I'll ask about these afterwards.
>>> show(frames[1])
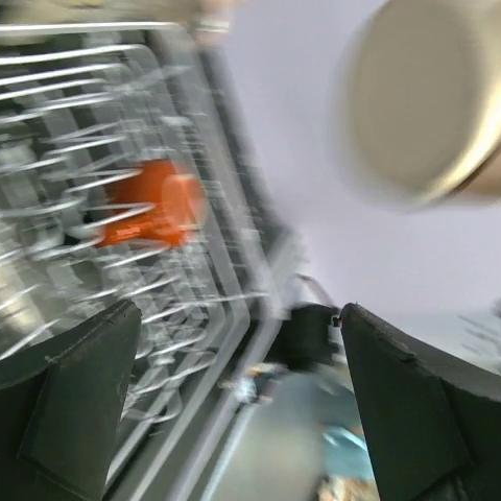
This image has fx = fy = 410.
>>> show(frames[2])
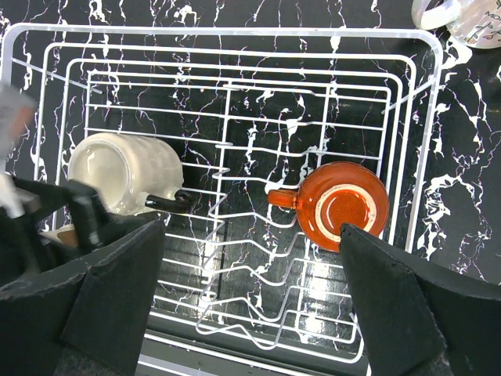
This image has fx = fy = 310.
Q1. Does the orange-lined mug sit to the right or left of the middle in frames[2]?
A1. right

